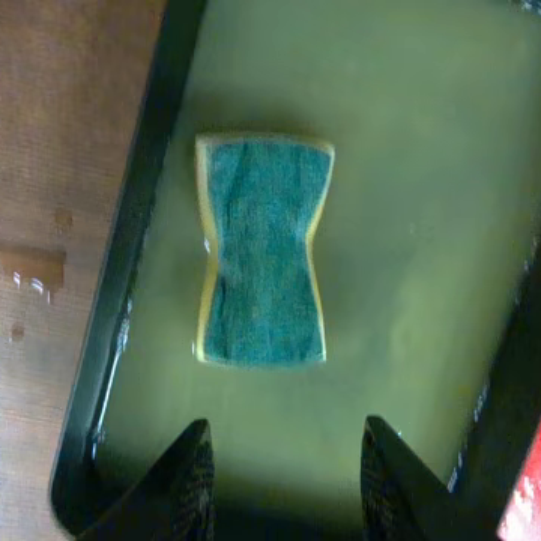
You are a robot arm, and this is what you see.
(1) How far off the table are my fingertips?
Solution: 129 millimeters.
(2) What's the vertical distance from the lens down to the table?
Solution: 217 millimeters.
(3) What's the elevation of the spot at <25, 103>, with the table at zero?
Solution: 0 millimeters.
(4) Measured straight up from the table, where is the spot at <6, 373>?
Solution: 0 millimeters.
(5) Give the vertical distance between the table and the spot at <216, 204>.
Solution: 28 millimeters.
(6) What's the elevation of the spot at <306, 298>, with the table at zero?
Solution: 26 millimeters.
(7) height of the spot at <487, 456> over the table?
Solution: 15 millimeters.
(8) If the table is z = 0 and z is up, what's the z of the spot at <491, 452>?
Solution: 16 millimeters.
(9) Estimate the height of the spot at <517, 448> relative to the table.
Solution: 28 millimeters.
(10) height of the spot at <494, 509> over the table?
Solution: 28 millimeters.
